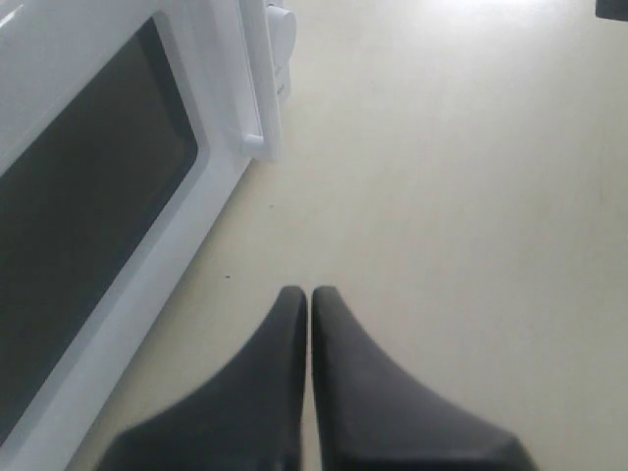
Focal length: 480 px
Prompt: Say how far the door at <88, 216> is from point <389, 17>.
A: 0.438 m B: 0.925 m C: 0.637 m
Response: A

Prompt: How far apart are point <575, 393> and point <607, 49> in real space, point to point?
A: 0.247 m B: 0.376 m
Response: B

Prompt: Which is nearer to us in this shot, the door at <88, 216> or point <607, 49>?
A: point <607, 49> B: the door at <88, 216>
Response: B

